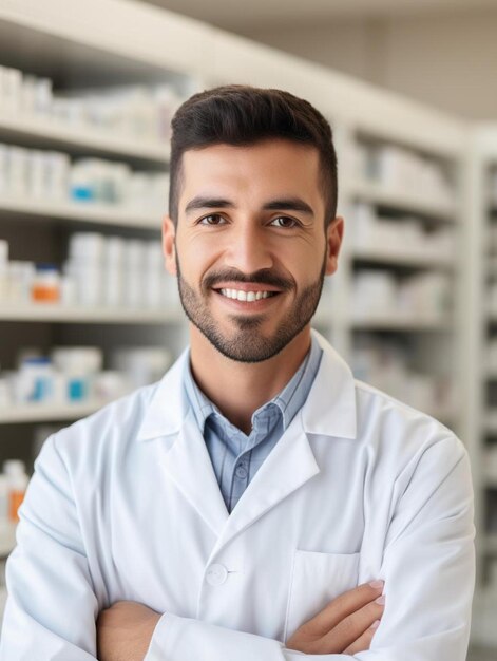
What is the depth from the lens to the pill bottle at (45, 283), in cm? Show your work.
Edges: (45, 266), (45, 303)
Actual size parallel to the image plane ≈ 12.3 cm
Size in pixels = 303 − 266 = 37 px
Focal length ≈ 960 px
Distance from the camera = focal length × actual size / size in pixels = 960 × 12.3 / 37 = 319.1 cm
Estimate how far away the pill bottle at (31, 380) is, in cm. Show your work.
Edges: (34, 357), (34, 403)
Actual size parallel to the image plane ≈ 15.4 cm
Size in pixels = 403 − 357 = 46 px
Distance from the camera = focal length × actual size / size in pixels = 960 × 15.4 / 46 = 321.4 cm
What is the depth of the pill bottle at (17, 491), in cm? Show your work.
Edges: (10, 460), (16, 523)
Actual size parallel to the image plane ≈ 19.8 cm
Size in pixels = √((16 − 10)² + (523 − 460)²) = 63 px
Distance from the camera = focal length × actual size / size in pixels = 960 × 19.8 / 63 = 301.7 cm
